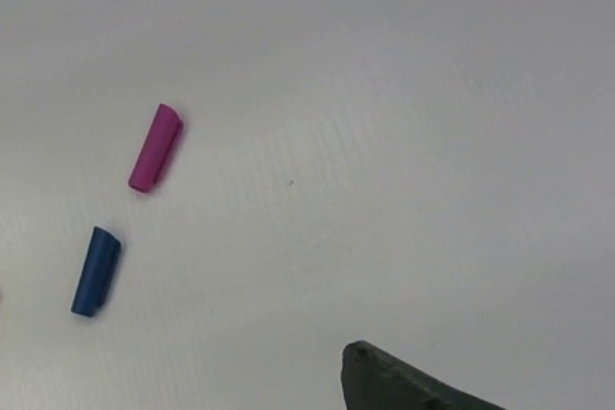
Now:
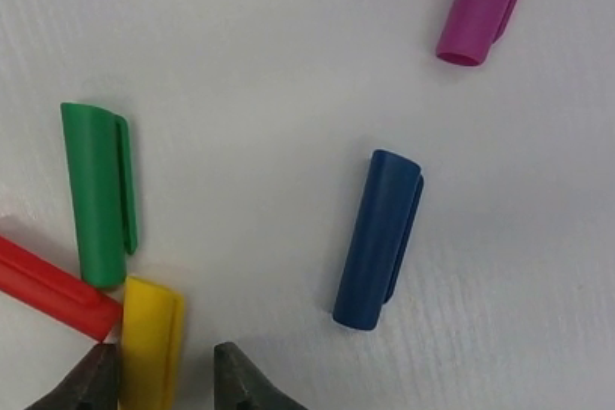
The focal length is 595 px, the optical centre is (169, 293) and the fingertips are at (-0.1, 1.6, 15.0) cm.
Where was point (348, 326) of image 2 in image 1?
[76, 313]
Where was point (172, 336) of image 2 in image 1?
out of view
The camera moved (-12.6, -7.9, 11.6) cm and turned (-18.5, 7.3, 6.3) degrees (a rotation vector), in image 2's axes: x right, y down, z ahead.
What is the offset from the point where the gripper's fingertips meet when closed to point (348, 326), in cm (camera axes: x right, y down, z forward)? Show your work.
Same point in image 1: (76, 313)
Lens distortion: small
With the camera's turn undone = (76, 313) rotated by (18.5, -7.3, -6.3) degrees = (-18, 129)
Shift in x = -18 - 348 = -366 px
Pixels from centre = -18 - 169 = -187 px
Depth = (focal length × move right - pixels from centre × move ahead) / shift = (595 × (-12.6) - (-187) × 11.6) / (-366) = (-7497 - (-2169.2)) / (-366) = -5327.8 / (-366) = 14.6 cm
Right of the camera = (x - centre x) × depth / focal length = (348 - 169) × 14.6 / 595 = 4.4 cm
Down from the camera = (y - centre y) × depth / focal length = (326 - 293) × 14.6 / 595 = 0.8 cm
Offset = (right, down, depth) - fingertips = (4.4, 0.8, 14.6) - (-0.1, 1.6, 15.0) = (4.5, -0.8, -0.4) cm
If I closed now, would that point be between the fingertips? maybe
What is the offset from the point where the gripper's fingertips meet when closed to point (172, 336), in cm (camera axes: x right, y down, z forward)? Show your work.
Same point in image 1: out of view, so can't triangulate
Depth ≈ 14.6 cm
Right of the camera = (x - centre x) × depth / focal length = (172 - 169) × 14.6 / 595 = 0.1 cm
Down from the camera = (y - centre y) × depth / focal length = (336 - 293) × 14.6 / 595 = 1.1 cm
Offset = (right, down, depth) - fingertips = (0.1, 1.1, 14.6) - (-0.1, 1.6, 15.0) = (0.2, -0.5, -0.4) cm
If I closed now, would that point be between the fingertips? yes
